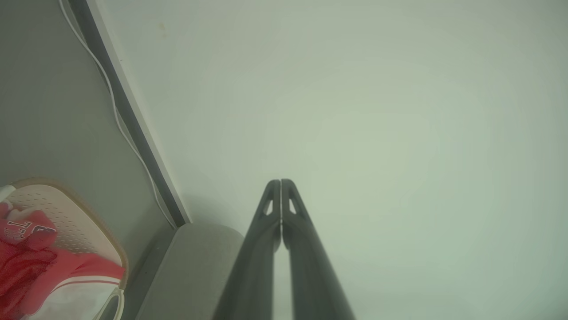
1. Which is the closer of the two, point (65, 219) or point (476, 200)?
point (65, 219)
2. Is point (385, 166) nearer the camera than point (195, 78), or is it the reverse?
point (195, 78)
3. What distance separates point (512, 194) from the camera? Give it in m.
0.722 metres
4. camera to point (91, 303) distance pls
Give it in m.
0.372 metres
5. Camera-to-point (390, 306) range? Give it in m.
1.207 metres
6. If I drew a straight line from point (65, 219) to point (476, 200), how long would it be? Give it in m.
1.129 metres
